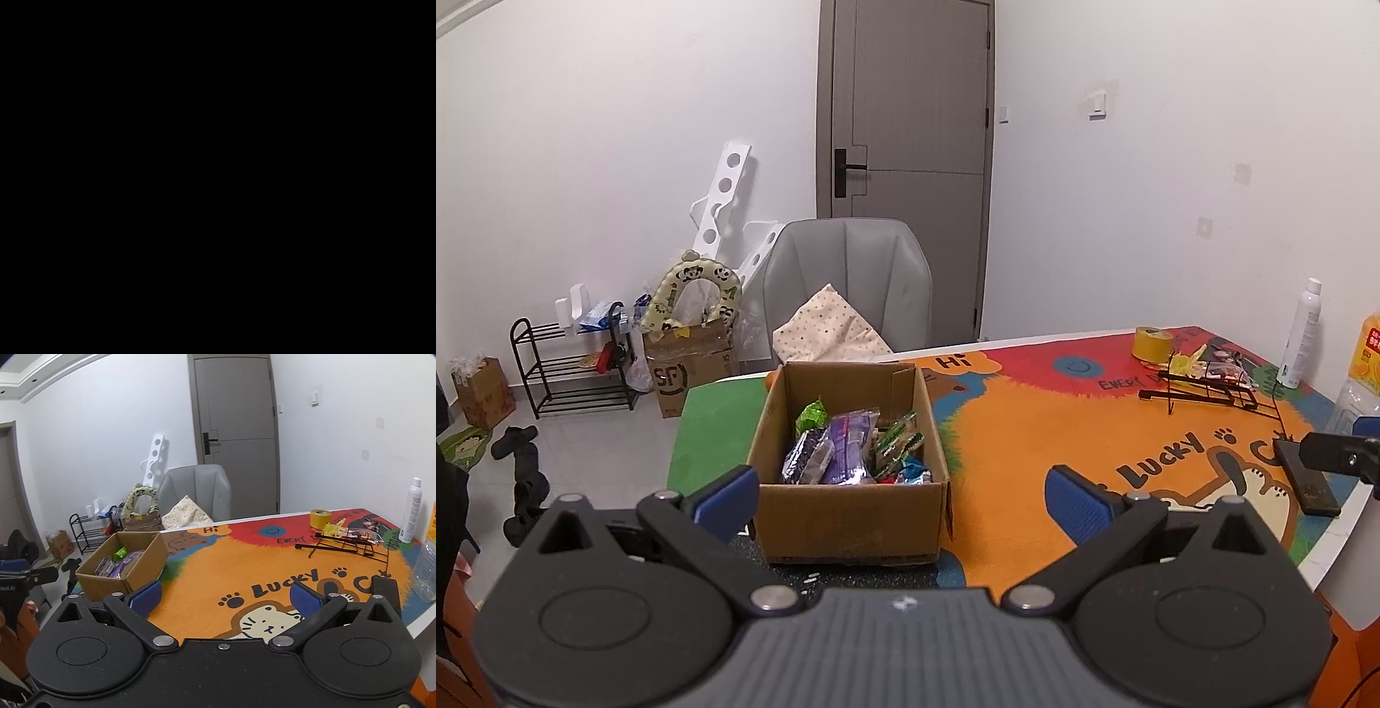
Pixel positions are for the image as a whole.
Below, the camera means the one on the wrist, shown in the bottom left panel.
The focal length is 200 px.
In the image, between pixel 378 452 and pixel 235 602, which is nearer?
pixel 235 602

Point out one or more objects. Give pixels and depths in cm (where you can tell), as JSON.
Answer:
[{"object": "orange mat", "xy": [245, 566], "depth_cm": 52.2}, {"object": "white spray can", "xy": [410, 510]}, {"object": "clear bottle", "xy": [427, 569]}, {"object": "black phone", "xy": [385, 593]}, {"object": "yellow tape roll", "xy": [320, 519], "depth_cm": 65.3}, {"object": "black wire rack", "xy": [346, 545]}]

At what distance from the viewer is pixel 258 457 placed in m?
2.059

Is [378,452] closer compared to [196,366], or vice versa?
[378,452]

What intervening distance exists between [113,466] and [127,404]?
27.78 inches

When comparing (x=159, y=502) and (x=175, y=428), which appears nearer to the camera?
(x=159, y=502)

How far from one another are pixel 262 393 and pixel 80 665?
2323mm

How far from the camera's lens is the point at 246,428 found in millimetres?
1911

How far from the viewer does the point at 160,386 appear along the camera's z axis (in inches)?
63.44

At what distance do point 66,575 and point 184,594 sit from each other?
2.109m

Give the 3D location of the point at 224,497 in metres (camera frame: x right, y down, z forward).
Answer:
(0.004, -0.215, 1.201)

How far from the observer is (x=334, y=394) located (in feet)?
2.843

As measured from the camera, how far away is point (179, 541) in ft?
2.248

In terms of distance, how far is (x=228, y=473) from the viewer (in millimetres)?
2103

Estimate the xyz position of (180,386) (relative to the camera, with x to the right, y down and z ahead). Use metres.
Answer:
(-0.438, -1.499, 1.643)

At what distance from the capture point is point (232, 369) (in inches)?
63.18

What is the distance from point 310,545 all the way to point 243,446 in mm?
1716

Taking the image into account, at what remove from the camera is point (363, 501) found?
0.875 meters
